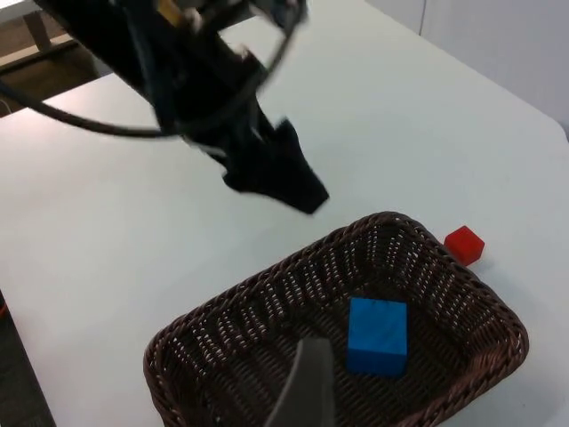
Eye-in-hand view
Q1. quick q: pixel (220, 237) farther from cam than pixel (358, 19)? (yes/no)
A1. no

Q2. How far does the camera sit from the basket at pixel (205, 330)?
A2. 49.0 cm

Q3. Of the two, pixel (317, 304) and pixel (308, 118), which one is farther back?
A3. pixel (308, 118)

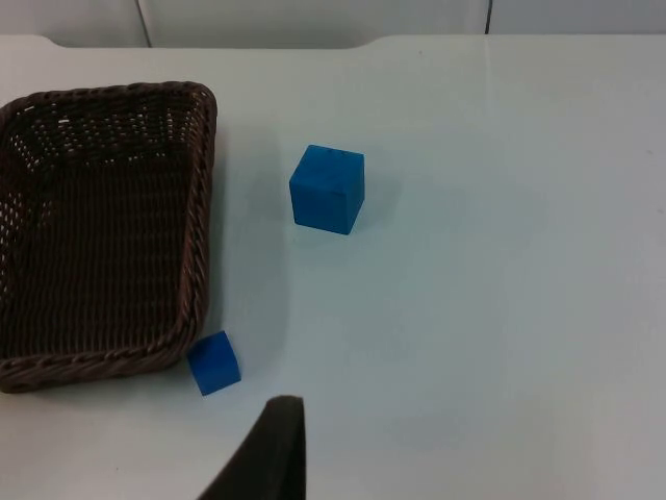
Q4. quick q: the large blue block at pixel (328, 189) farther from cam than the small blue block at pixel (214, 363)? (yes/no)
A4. yes

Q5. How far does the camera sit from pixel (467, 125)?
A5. 61.8 cm

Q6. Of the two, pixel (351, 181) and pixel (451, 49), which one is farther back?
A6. pixel (451, 49)

